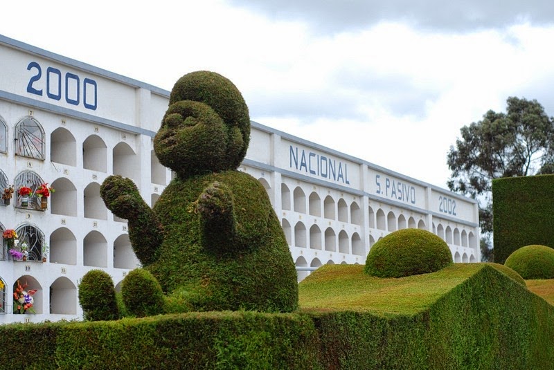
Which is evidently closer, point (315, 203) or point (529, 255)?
point (529, 255)

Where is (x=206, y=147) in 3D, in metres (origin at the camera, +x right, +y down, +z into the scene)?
(-0.62, -0.33, 7.02)

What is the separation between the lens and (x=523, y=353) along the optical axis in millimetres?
12953

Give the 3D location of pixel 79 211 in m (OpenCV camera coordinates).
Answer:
(-5.50, 0.75, 22.25)

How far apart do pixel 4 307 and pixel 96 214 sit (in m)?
4.64

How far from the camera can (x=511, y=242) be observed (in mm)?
27828

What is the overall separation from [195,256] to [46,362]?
1435mm

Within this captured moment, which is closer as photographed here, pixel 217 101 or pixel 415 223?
pixel 217 101

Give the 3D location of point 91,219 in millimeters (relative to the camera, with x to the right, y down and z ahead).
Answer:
(-5279, 983, 22719)

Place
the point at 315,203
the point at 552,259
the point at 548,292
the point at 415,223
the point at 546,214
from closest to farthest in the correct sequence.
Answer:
1. the point at 548,292
2. the point at 552,259
3. the point at 546,214
4. the point at 315,203
5. the point at 415,223

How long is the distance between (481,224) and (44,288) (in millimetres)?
38526

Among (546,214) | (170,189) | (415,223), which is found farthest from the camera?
(415,223)

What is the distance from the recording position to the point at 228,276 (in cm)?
648

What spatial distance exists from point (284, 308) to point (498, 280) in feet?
20.0

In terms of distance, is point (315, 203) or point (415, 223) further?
point (415, 223)

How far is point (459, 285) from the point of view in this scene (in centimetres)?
1034

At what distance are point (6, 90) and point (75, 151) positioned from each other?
9.54 ft

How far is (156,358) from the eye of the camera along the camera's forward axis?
18.1ft

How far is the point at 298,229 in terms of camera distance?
111 feet

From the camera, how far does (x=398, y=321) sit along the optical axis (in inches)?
324

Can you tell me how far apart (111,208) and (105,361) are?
148cm

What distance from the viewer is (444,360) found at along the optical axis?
31.1ft

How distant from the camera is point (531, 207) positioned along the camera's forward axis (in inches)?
1087
